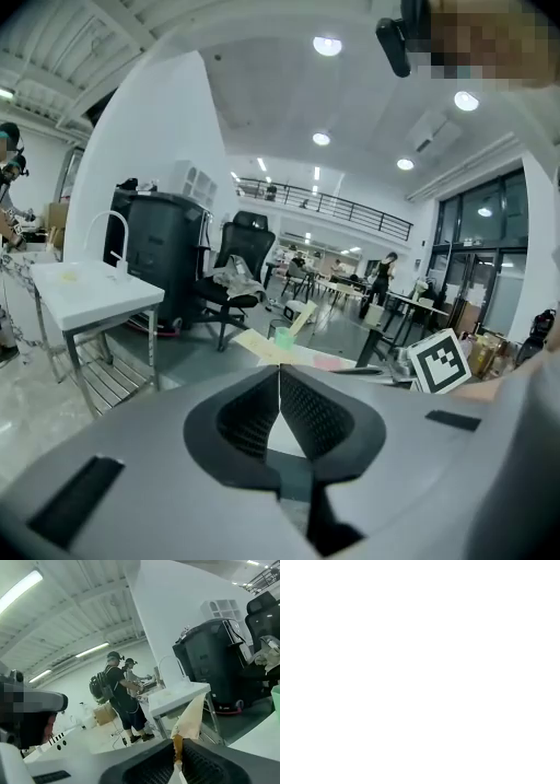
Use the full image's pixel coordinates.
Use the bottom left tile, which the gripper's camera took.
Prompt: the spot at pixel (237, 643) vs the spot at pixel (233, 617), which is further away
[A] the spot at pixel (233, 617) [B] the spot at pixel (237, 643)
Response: [A] the spot at pixel (233, 617)

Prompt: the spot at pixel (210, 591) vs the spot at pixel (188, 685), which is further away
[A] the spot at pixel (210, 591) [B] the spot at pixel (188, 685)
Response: [A] the spot at pixel (210, 591)

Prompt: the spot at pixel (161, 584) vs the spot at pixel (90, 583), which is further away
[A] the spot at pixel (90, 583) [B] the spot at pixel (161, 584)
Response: [B] the spot at pixel (161, 584)

